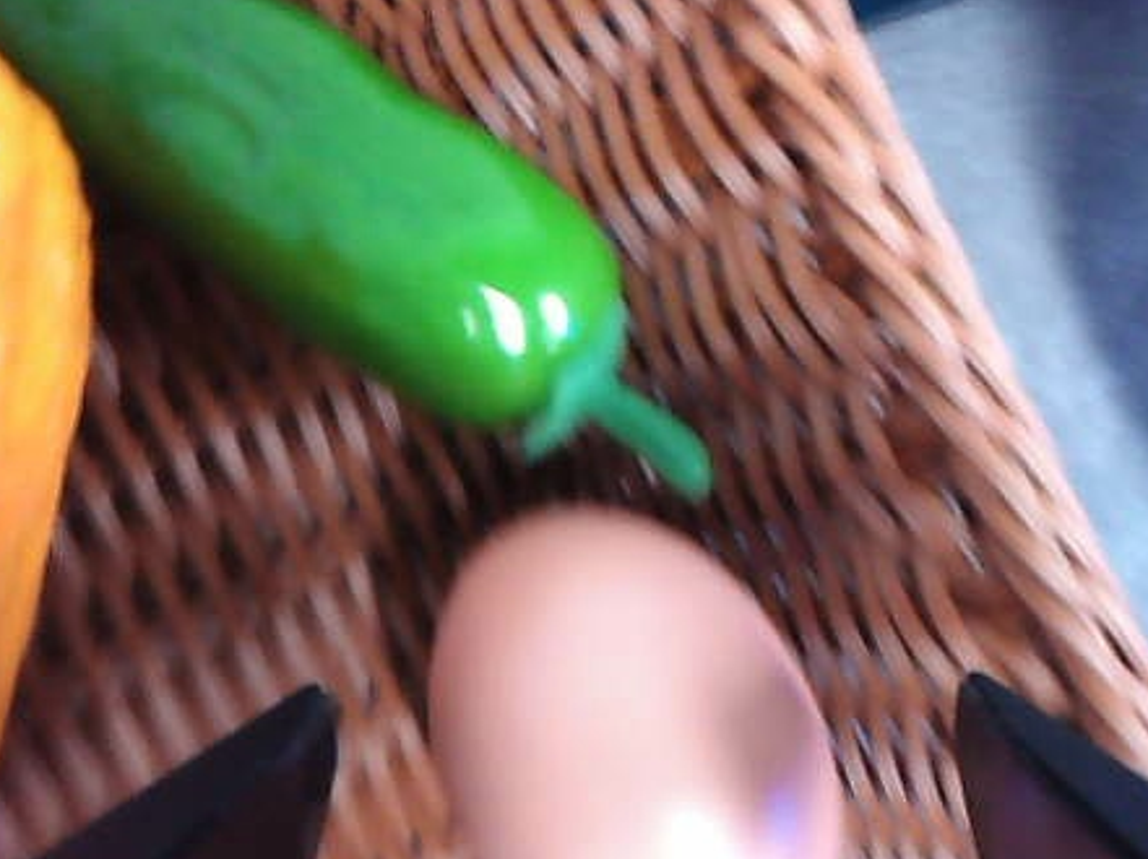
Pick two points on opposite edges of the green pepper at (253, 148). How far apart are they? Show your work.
Actual span ≈ 2.9 cm
Opposite edges: (188, 243), (335, 31)
Apparent span = √((335 − 188)² + (243 − 31)²) = 258 px
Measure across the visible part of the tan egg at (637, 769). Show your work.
Actual span ≈ 4.2 cm
Opposite edges: (473, 852), (806, 686)
Apparent span = √((806 − 473)² + (852 − 686)²) = 372 px
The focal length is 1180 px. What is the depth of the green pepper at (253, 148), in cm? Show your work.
Depth = focal length × actual span ÷ apparent span = 1180 × 2.9 ÷ 258 = 13.3 cm
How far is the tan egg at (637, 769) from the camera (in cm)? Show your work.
Depth = focal length × actual span ÷ apparent span = 1180 × 4.2 ÷ 372 = 13.3 cm
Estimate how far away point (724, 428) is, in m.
0.150
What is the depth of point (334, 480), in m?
0.155
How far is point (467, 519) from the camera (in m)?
0.160
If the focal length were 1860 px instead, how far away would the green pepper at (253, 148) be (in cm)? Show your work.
Depth = focal length × actual span ÷ apparent span = 1860 × 2.9 ÷ 258 = 20.9 cm
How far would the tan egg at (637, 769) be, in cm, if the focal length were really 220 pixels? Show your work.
Depth = focal length × actual span ÷ apparent span = 220 × 4.2 ÷ 372 = 2.5 cm
